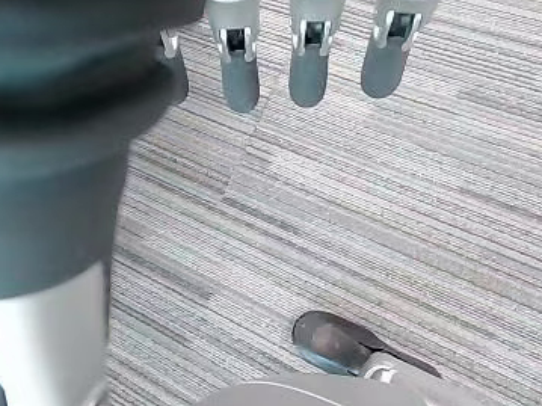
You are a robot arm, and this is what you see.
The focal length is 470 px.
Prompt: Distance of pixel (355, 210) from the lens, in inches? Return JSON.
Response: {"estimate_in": 23.0}

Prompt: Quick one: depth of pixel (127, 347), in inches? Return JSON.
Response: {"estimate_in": 24.3}

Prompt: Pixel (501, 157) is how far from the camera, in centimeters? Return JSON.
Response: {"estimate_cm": 59.4}

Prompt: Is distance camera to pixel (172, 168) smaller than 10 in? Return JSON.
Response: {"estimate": false}

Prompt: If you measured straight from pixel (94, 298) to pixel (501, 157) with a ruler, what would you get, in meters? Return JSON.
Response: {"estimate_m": 0.609}

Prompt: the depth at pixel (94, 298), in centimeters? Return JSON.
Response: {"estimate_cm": 6.0}

